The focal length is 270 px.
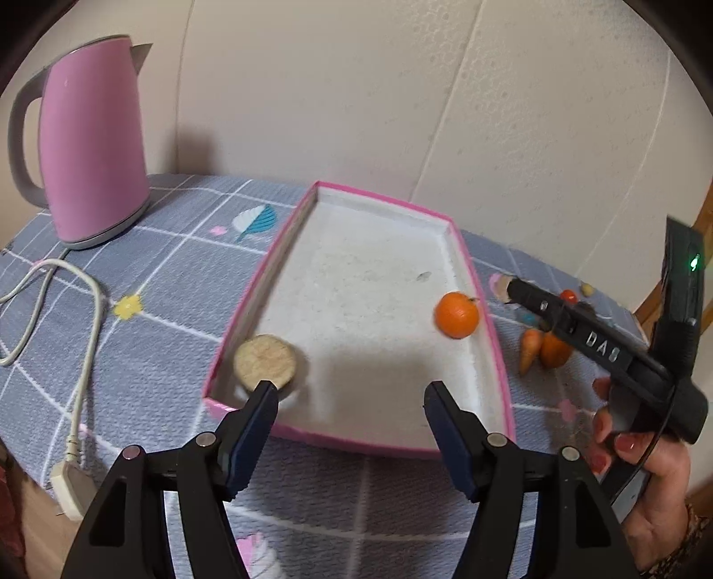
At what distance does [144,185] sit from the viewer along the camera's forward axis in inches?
9.31

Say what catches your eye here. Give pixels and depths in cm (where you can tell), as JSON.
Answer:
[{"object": "pink kettle", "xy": [92, 147]}, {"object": "pink-rimmed white tray", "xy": [250, 307], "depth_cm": 18.1}, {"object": "orange mandarin", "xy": [456, 314], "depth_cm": 20.2}, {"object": "round beige slice", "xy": [265, 362], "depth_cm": 14.4}, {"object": "orange fruit", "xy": [555, 350], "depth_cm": 21.4}, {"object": "carrot", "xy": [530, 350], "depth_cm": 22.3}]

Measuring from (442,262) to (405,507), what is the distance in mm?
258

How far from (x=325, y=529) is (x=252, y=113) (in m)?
0.449

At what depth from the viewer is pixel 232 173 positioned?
35.9 centimetres

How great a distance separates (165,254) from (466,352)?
292mm

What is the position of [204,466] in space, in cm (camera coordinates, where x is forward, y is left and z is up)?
(5.9, 4.1, -4.3)

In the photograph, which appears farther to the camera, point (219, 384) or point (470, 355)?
point (470, 355)

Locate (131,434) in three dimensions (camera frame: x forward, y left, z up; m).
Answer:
(0.114, 0.134, -0.076)

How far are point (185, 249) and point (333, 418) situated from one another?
8.18 inches

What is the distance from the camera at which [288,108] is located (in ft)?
0.945

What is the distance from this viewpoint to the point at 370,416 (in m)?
0.164

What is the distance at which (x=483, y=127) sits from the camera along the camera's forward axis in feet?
0.918

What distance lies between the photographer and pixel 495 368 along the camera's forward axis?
18.2 cm

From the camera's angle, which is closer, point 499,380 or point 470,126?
point 499,380

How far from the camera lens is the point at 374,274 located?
0.845 ft

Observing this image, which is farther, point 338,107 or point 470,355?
point 338,107

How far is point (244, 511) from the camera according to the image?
0.356ft
